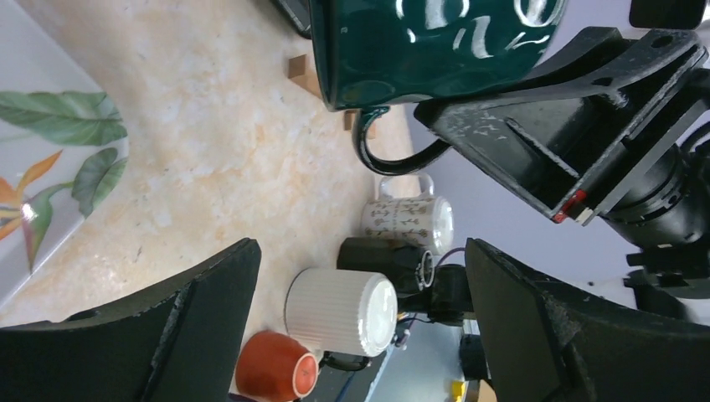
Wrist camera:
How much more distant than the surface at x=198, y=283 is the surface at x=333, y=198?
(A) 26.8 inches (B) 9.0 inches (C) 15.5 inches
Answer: C
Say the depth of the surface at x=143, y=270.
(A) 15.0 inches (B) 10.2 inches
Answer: B
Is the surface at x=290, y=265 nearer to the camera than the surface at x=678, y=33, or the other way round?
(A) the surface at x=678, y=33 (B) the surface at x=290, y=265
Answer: A
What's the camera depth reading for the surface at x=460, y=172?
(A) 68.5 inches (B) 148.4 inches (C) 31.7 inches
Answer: C
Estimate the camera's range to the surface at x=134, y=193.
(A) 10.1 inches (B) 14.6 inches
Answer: A
